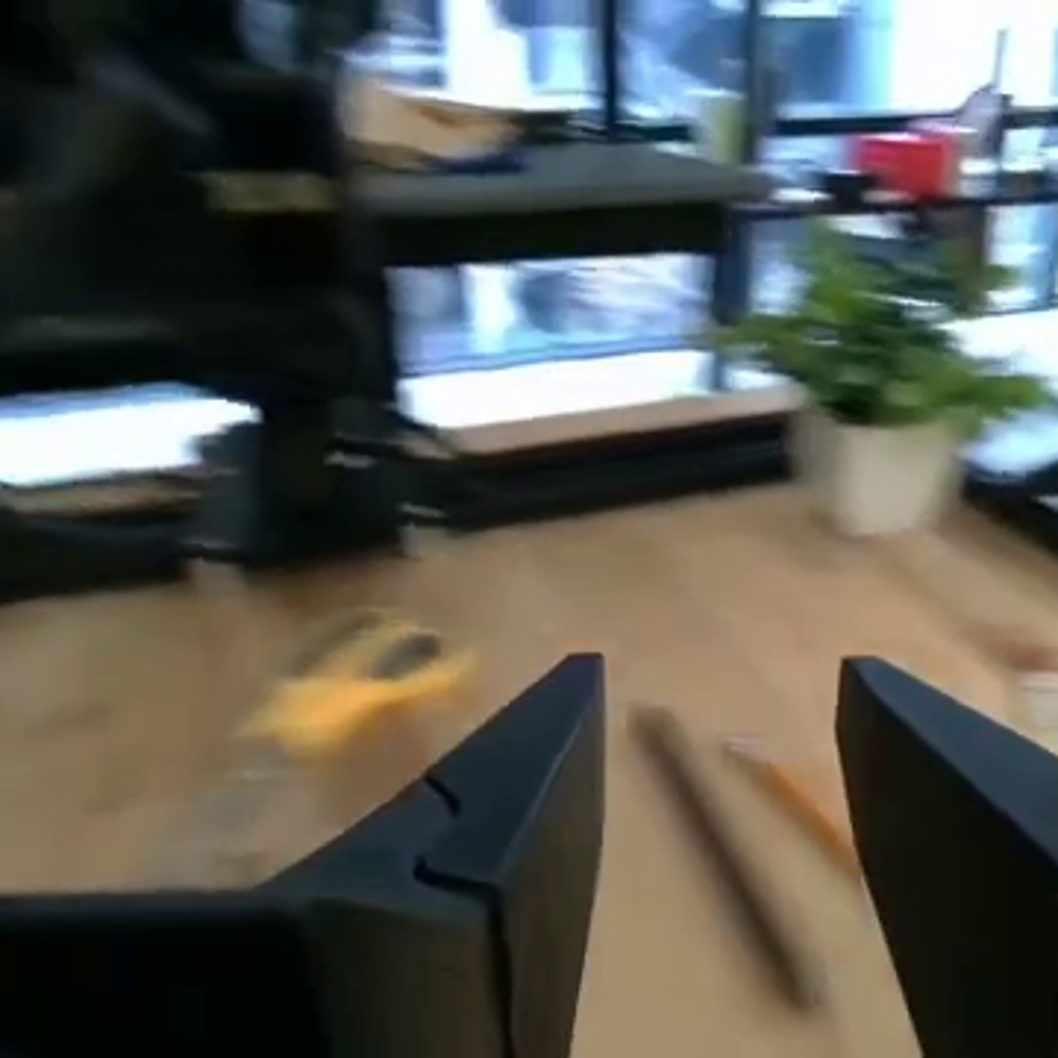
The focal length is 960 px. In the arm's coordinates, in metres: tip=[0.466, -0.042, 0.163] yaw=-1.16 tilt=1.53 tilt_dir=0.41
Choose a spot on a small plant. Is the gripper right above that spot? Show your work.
Small plant: at (856, 342)
Spot straight below the gripper: below the image
Error right in the image ≈ 0.090 m
Error up in the image ≈ 0.369 m
Image right, in the arm's axes = (cos(yaw), sin(yaw)) = (cos(-1.16), sin(-1.16)) = (0.399, -0.917)
Image up, in the arm's axes = (-sin(yaw), cos(yaw)) = (0.917, 0.399)
Move = error right · image right + error up · image up = 0.090 · (0.399, -0.917) + 0.369 · (0.917, 0.399) = (0.374, 0.065) m
Target = tip + move = (0.466, -0.042) + (0.374, 0.065) = (0.840, 0.023) m
Length of the move = √(0.374² + 0.065²) = 0.380 m
Lined up (within 0.02 m)? 0.380 ≥ 0.02, so no
